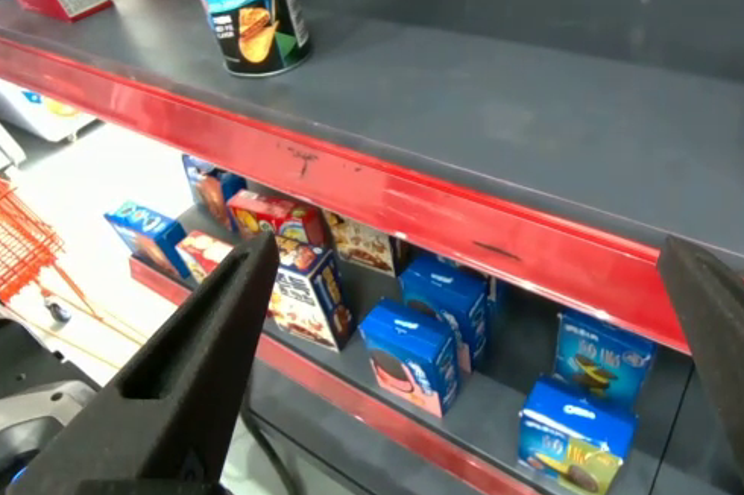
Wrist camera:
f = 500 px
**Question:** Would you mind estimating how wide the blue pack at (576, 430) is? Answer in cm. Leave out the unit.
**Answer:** 9.9

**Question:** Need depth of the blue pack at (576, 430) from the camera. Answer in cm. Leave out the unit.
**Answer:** 45.8

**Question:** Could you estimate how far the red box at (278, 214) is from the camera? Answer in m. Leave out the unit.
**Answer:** 0.751

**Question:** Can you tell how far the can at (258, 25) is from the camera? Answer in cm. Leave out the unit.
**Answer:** 33.0

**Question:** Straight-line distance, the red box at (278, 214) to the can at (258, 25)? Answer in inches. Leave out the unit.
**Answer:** 17.6

